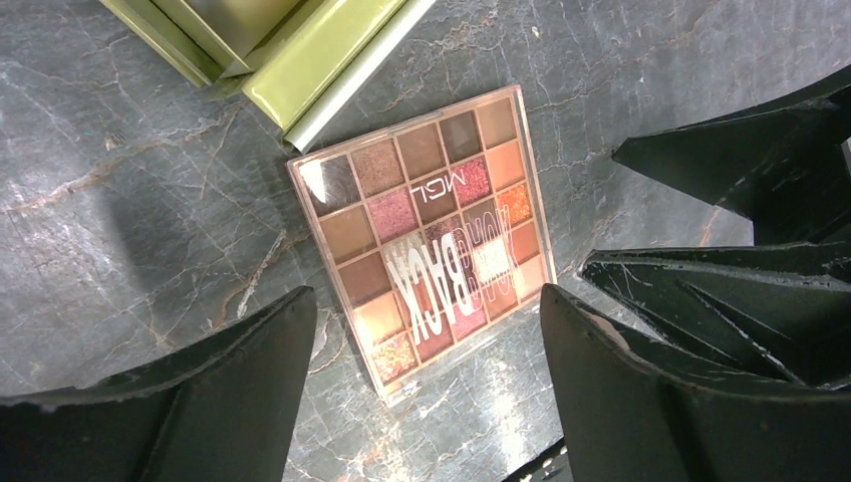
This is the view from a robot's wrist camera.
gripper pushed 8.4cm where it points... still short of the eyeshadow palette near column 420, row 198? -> nope
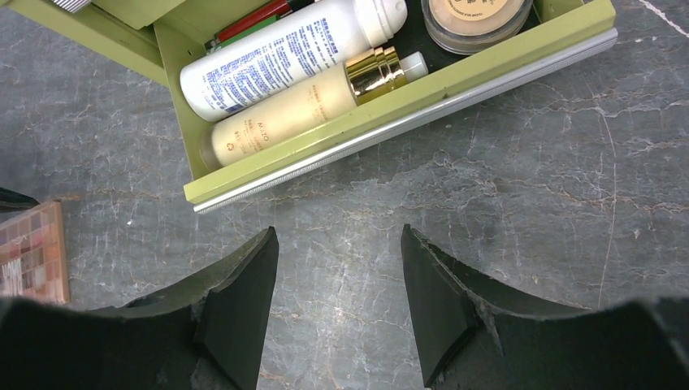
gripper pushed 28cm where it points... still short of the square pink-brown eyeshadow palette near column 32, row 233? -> nope
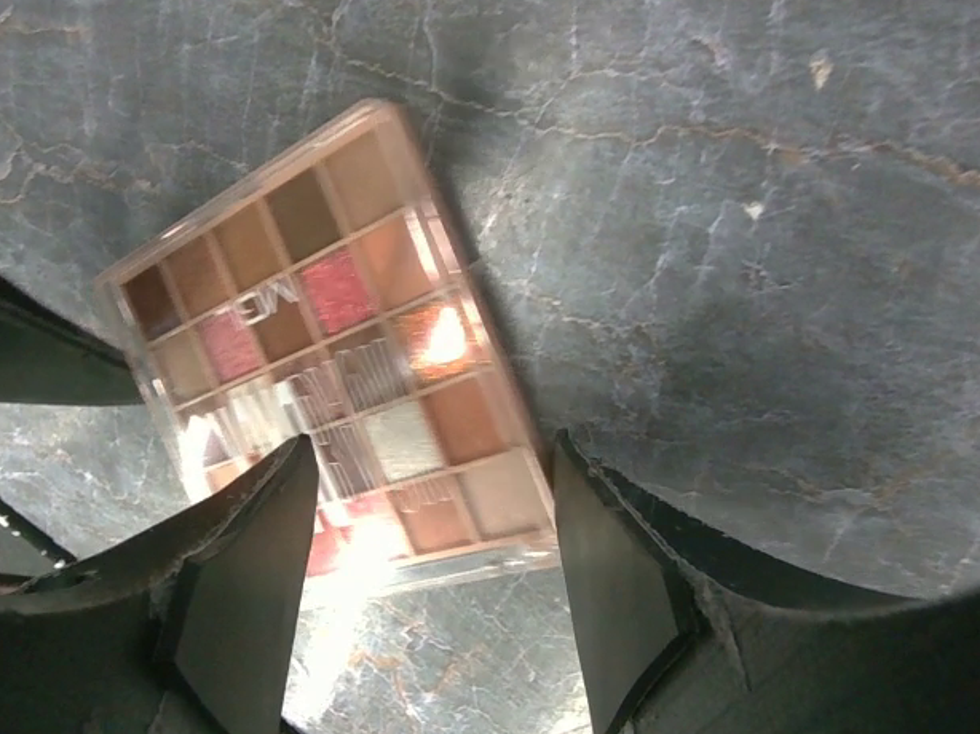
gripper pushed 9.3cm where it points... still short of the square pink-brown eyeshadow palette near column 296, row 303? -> nope
